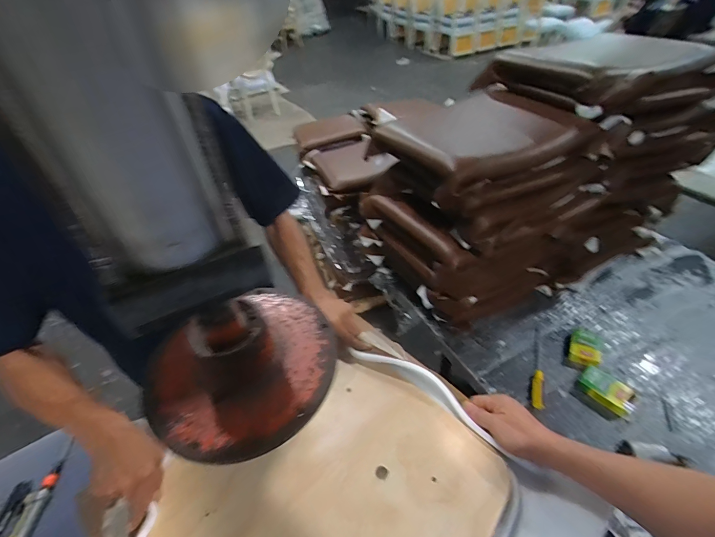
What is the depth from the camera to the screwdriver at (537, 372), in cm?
105.2
